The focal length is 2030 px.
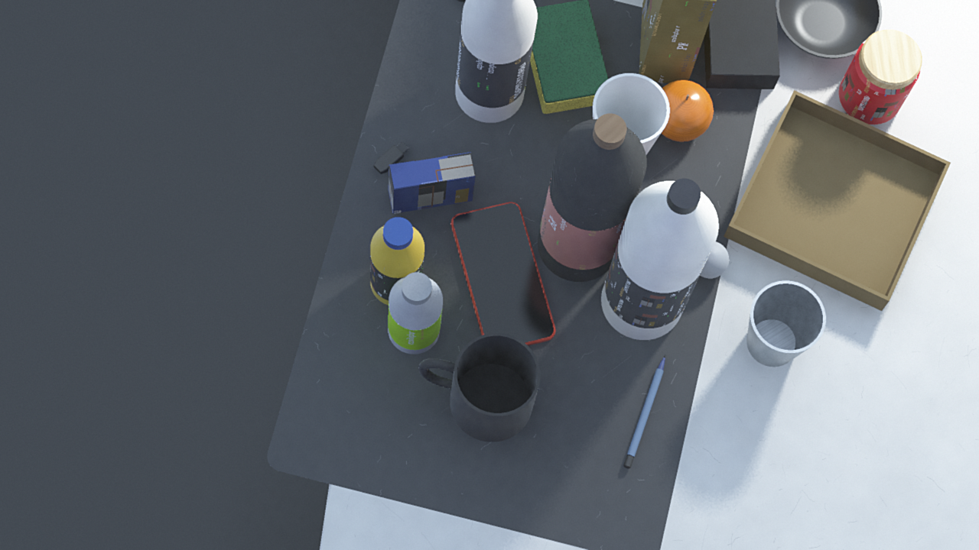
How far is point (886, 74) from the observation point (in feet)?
7.070

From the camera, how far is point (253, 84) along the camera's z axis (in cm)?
295.9

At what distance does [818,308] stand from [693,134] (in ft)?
0.799

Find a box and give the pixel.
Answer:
[431,182]

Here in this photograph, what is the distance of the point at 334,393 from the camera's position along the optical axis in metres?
2.115

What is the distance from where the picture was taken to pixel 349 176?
7.204 ft

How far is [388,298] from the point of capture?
2.128 metres

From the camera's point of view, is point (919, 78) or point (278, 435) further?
point (919, 78)

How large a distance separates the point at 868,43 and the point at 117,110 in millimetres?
1213

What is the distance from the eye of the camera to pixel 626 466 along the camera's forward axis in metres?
2.099

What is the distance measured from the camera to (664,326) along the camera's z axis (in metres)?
2.121

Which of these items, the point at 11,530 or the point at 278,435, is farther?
the point at 11,530

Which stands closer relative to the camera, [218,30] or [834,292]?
[834,292]

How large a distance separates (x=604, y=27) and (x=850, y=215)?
34.4 cm

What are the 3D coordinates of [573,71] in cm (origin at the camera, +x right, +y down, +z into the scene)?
(9.1, -22.2, 221.3)

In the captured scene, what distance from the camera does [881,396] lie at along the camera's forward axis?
214.7 centimetres

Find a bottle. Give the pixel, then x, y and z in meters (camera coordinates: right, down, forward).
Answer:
(414, 313), at (-0.074, 0.039, 2.031)

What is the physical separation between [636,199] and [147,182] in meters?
1.141

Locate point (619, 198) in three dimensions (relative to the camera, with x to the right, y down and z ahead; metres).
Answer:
(0.125, -0.074, 1.952)
